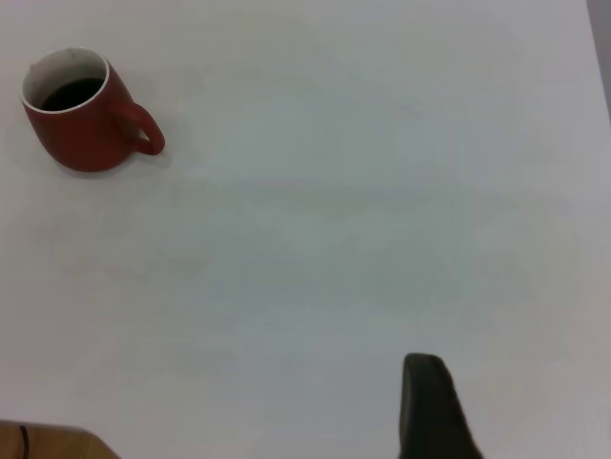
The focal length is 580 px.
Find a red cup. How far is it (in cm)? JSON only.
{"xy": [90, 136], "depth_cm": 53.2}
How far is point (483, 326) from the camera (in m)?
0.496
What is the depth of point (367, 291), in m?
0.514
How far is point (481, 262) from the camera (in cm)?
52.3
